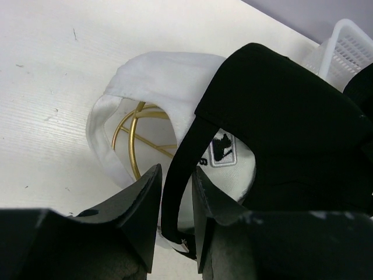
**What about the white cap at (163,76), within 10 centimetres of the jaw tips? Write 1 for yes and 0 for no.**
1

